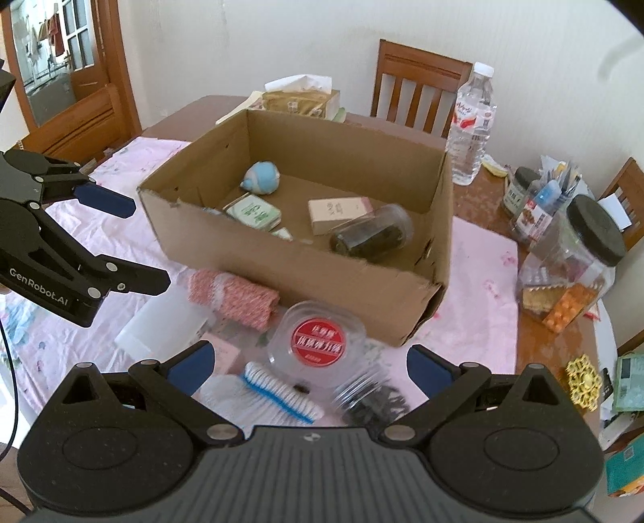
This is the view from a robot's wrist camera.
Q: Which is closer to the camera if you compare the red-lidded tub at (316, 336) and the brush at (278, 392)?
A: The brush.
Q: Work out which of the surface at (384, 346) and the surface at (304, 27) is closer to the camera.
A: The surface at (384, 346).
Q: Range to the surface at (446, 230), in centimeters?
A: Roughly 23.3 cm.
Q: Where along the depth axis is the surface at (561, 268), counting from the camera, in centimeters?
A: Roughly 25.4 cm.
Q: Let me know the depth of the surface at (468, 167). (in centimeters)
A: Roughly 43.8 cm.
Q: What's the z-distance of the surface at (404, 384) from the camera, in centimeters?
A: Roughly 25.5 cm.
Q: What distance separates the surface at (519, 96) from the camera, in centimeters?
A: Roughly 83.8 cm.
